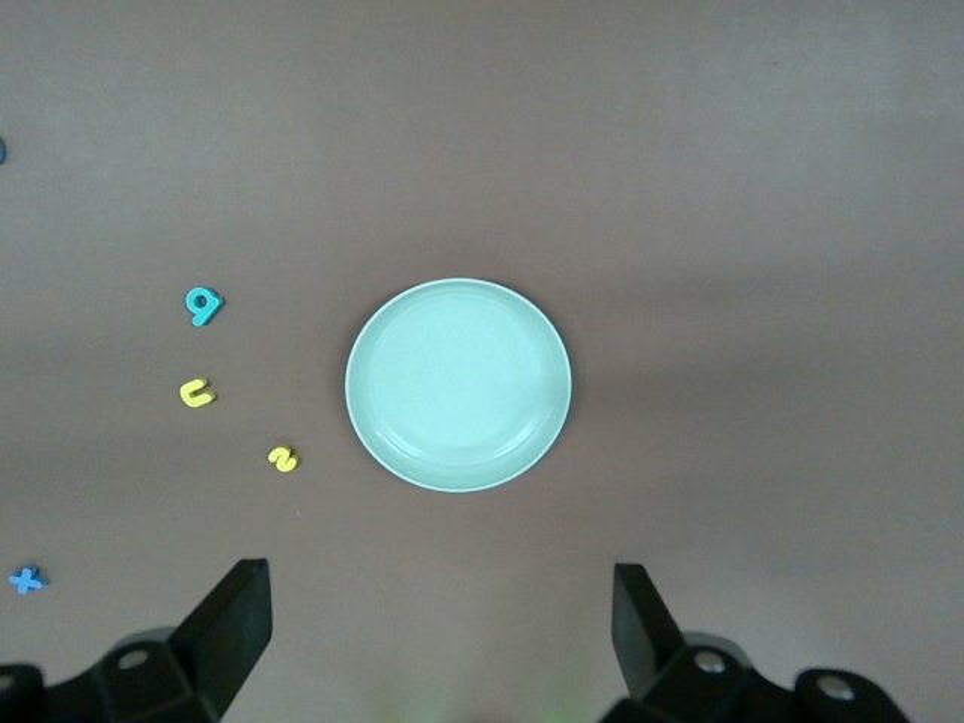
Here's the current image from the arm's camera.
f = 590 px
How much farther forward along the gripper's axis is the pale green plate at pixel [458, 384] than the fingertips? -> About 37.4cm, forward only.
